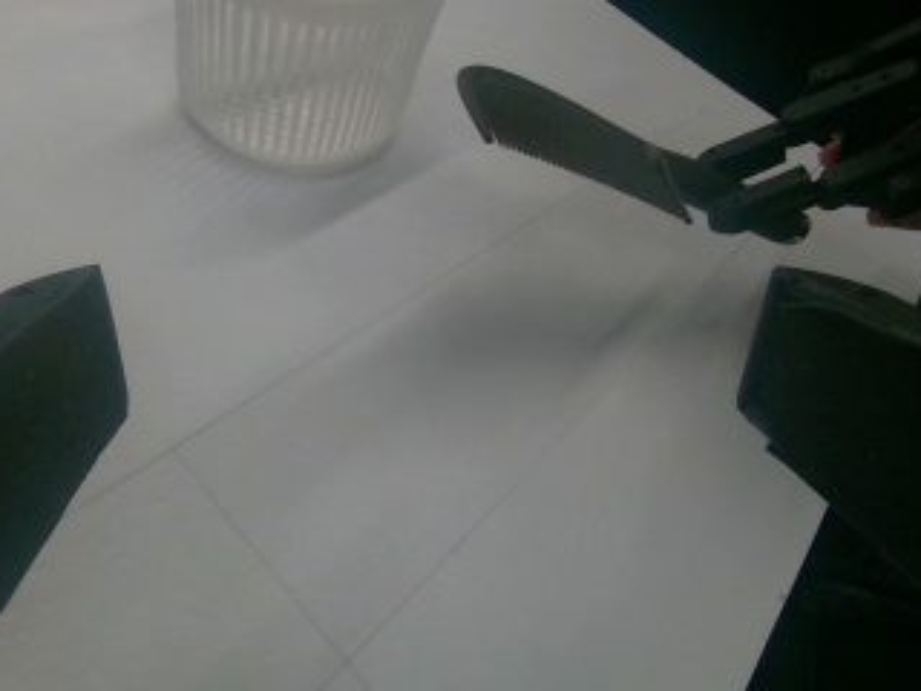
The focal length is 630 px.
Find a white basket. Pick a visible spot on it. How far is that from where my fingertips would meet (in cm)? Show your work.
Where the fingertips would meet: at (419, 318), depth ≈ 10.8 cm
White basket: at (295, 64), depth ≈ 26.6 cm
Forward = object depth - fingertip depth = 26.6 - 10.8 = 15.8 cm
Right of the fingertips ≈ -4.6 cm
Down from the fingertips ≈ -11.6 cm
Total distance = √(forward² + right² + down²) = √(15.8² + (-4.6)² + (-11.6)²) = 20.1 cm
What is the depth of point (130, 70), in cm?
33.1
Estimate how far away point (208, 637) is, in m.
0.190
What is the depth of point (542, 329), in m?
0.306
